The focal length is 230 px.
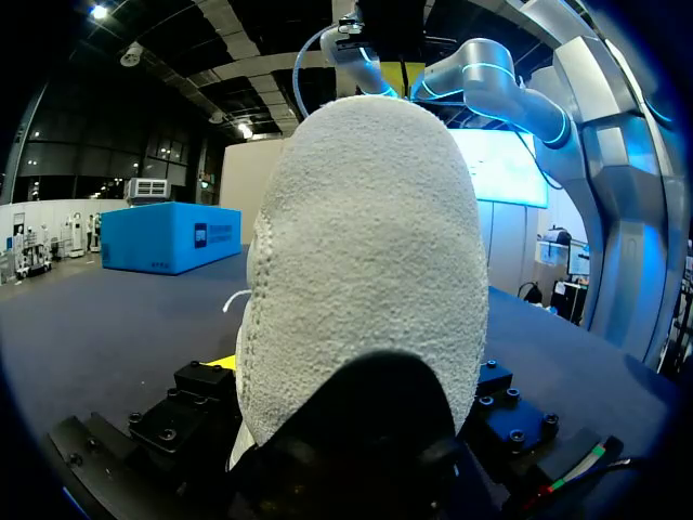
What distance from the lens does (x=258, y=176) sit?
2.349 m

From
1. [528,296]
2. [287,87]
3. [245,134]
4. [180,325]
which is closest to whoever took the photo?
[180,325]

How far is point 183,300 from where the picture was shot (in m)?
0.243

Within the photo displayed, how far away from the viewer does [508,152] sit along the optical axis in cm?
137.5

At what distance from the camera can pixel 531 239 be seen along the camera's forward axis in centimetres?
214.3

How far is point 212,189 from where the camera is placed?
543.1 cm

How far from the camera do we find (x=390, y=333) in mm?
42

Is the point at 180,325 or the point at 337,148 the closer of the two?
the point at 337,148

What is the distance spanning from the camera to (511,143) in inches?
52.78

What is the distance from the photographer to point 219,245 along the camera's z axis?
0.546 m

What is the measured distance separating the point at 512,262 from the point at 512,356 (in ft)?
8.827

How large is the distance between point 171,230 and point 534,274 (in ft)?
10.678

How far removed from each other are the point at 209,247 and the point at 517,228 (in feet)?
9.287

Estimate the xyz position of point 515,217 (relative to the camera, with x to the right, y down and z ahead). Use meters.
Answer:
(1.964, -0.551, 2.052)

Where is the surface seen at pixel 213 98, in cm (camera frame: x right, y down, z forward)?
(-318.5, -406.5, 376.1)

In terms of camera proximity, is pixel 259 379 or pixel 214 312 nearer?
pixel 259 379

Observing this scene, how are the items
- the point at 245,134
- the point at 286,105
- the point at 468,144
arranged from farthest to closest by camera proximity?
the point at 245,134, the point at 286,105, the point at 468,144

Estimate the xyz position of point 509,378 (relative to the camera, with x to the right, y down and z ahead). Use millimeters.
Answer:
(65, 45, 65)

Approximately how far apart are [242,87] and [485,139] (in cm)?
508.3

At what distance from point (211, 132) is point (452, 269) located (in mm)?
7369

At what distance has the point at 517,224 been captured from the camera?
6.780 feet

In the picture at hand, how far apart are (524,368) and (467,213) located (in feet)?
0.572

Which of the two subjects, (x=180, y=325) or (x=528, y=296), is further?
(x=528, y=296)
